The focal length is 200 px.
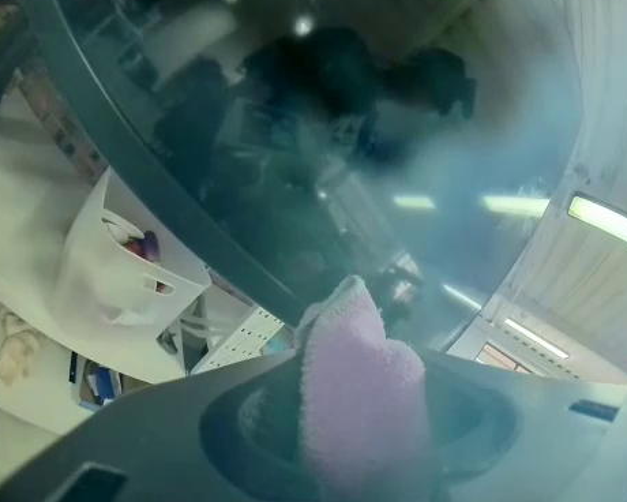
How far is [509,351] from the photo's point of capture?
2.649 metres

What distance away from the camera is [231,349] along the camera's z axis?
50.0cm

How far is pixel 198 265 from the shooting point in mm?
524

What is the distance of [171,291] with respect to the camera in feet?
1.256

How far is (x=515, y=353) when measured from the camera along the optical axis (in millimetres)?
2534

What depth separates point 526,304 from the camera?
2.109m

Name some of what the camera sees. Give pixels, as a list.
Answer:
- cloth [361, 407]
- dark glass [333, 107]

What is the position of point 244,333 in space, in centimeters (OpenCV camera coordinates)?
(-17.6, 20.3, 50.0)

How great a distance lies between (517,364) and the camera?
2.483m

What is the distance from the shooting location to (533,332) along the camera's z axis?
2.232 metres

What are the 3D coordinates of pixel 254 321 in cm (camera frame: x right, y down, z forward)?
(-14.8, 17.0, 49.9)
